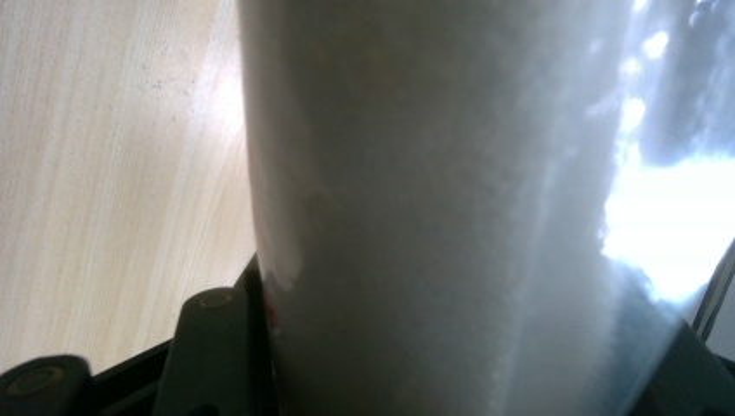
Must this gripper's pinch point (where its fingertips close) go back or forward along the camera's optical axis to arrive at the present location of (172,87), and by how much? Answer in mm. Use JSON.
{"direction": "forward", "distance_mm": 99}

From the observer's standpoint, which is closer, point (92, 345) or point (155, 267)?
point (92, 345)

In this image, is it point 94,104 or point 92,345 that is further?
point 92,345

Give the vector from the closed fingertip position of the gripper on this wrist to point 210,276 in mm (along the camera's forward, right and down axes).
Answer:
(213, -144, 53)

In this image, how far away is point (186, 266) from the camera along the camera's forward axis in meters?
0.282

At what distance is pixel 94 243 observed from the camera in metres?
0.190

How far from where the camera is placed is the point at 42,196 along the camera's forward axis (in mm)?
157

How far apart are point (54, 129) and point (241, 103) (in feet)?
0.482

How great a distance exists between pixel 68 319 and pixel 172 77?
0.137 meters

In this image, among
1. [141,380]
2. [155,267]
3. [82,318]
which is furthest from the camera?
[155,267]

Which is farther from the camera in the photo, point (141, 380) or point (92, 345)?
point (92, 345)

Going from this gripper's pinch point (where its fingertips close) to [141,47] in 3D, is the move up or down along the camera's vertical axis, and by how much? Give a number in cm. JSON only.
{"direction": "up", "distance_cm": 8.4}

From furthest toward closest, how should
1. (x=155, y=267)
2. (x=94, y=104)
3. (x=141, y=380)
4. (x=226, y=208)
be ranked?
(x=226, y=208) → (x=155, y=267) → (x=94, y=104) → (x=141, y=380)

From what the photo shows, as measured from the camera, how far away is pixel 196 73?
22.8 centimetres

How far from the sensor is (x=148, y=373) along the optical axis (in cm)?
6.8

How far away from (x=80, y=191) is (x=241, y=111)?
0.469 feet

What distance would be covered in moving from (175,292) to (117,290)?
0.207ft

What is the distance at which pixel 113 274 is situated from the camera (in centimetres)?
21.0

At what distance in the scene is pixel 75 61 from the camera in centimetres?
15.3

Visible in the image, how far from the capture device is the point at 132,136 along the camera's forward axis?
19.4cm

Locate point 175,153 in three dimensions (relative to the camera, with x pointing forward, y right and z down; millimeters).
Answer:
(231, -118, -33)

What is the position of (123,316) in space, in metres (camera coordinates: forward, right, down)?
(0.229, -0.149, 0.067)

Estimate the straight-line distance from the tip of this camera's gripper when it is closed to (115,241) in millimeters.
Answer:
172

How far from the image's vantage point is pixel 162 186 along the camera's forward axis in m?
0.229

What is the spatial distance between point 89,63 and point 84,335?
142mm

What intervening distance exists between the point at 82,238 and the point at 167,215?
62 millimetres

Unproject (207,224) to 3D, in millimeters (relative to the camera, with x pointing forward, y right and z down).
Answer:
(293, -124, 13)
